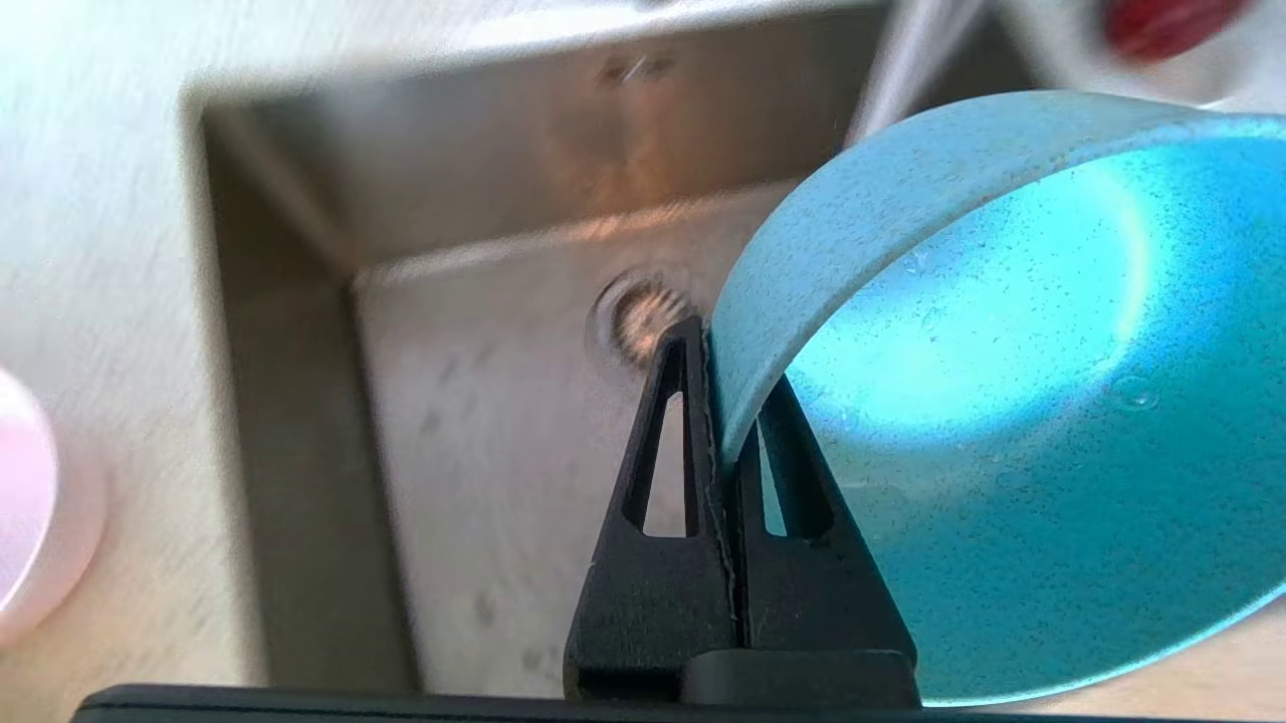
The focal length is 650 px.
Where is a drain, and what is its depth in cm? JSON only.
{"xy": [640, 307], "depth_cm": 55.0}
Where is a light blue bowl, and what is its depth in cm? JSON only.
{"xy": [1007, 287], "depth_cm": 14.2}
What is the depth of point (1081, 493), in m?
0.140
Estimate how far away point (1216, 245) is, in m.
0.120
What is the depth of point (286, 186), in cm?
40.2
